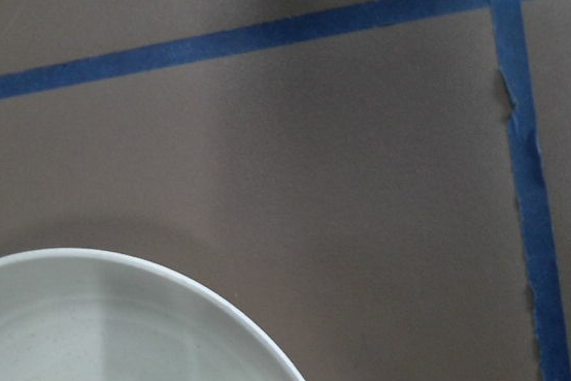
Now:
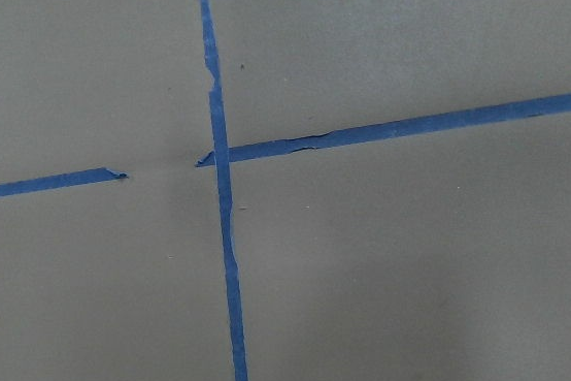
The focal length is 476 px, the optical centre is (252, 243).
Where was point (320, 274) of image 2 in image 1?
out of view
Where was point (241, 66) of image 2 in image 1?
out of view
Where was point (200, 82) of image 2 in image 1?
out of view
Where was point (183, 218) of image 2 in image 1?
out of view
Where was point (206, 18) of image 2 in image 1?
out of view
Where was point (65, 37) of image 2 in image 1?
out of view
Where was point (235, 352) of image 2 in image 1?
out of view
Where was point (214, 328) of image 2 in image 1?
out of view
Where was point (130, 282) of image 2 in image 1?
out of view
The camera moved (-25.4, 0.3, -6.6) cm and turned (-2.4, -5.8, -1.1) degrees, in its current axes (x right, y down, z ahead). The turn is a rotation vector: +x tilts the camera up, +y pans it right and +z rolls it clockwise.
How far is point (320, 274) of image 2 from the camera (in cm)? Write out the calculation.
Match in image 1: out of view, so can't triangulate
Estimated depth ≈ 31.5 cm
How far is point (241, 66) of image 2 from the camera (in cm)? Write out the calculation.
Match in image 1: out of view, so can't triangulate
Estimated depth ≈ 32.3 cm
